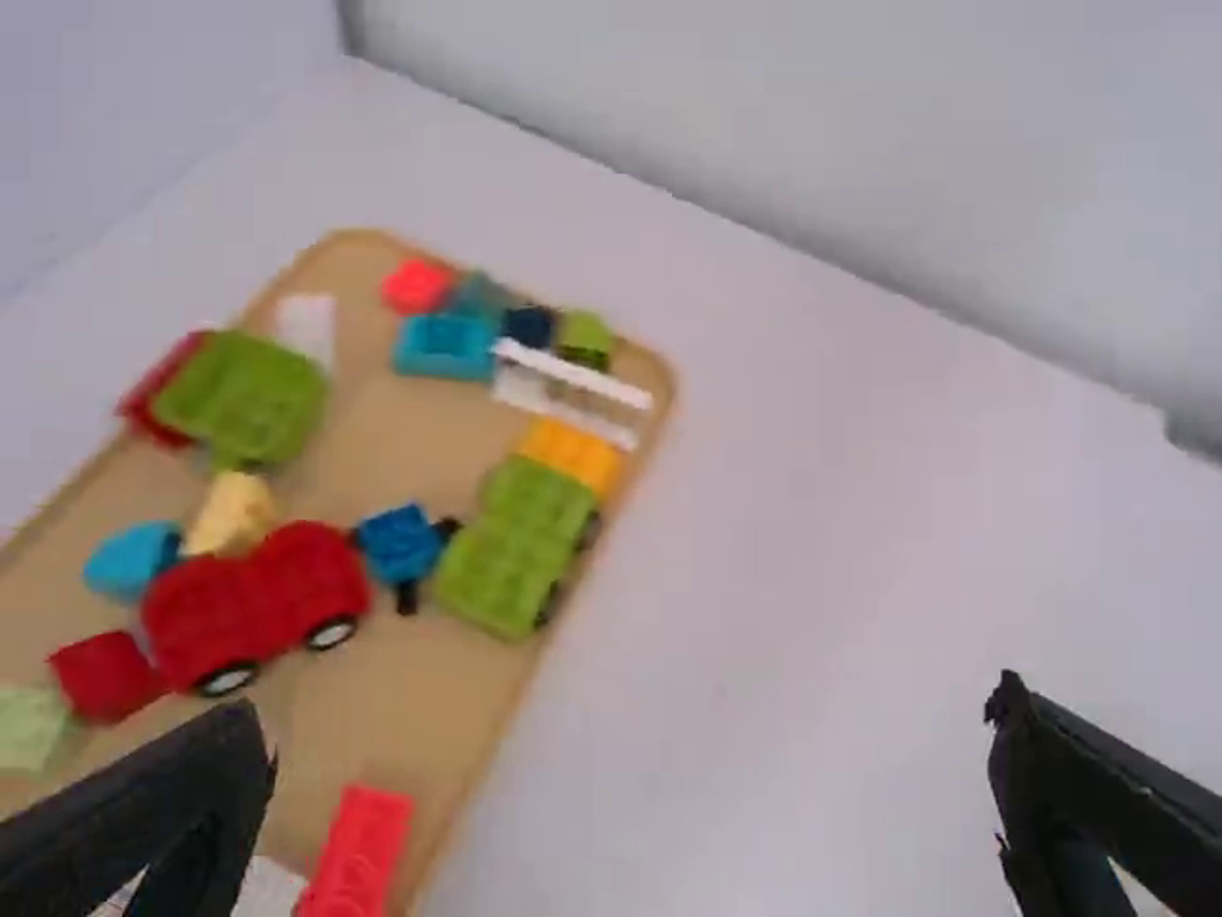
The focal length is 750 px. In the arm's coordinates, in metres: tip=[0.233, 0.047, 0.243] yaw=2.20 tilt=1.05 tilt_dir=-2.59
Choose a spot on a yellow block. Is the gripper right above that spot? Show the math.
Yellow block: at (562, 447)
Spot straight below the gripper: (543, 896)
Offset right in the image ≈ -0.003 m
Offset up in the image ≈ 0.226 m
Image right, in the arm's axes = (cos(yaw), sin(yaw)) = (cos(2.20), sin(2.20)) = (-0.589, 0.808)
Image up, in the arm's axes = (-sin(yaw), cos(yaw)) = (-0.808, -0.589)
Move = offset right × image right + offset up × image up = -0.003 × (-0.589, 0.808) + 0.226 × (-0.808, -0.589) = (-0.181, -0.136) m
Goal = tip + move = (0.233, 0.047) + (-0.181, -0.136) = (0.052, -0.089) m
Length of the move = √((-0.181)² + (-0.136)²) = 0.226 m
Lined up (within 0.02 m)? 0.226 ≥ 0.02, so no
